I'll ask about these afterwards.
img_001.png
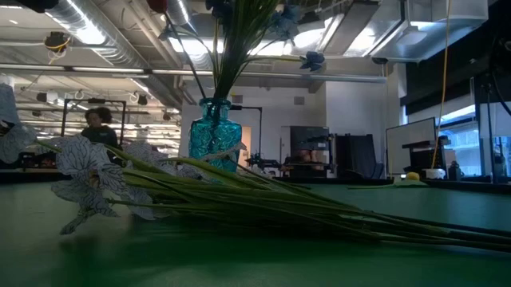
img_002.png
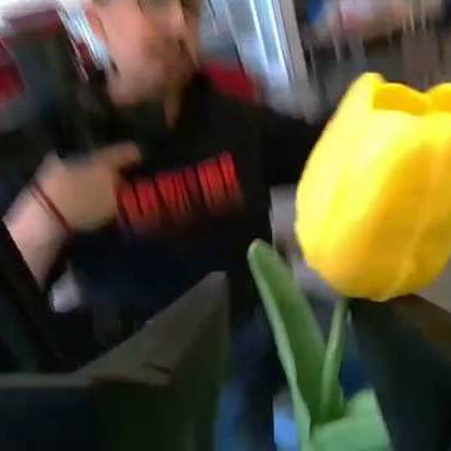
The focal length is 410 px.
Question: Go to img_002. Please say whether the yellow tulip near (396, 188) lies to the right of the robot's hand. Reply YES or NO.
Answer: YES

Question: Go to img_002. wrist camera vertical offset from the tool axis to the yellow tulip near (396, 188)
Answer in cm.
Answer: 3.7 cm up

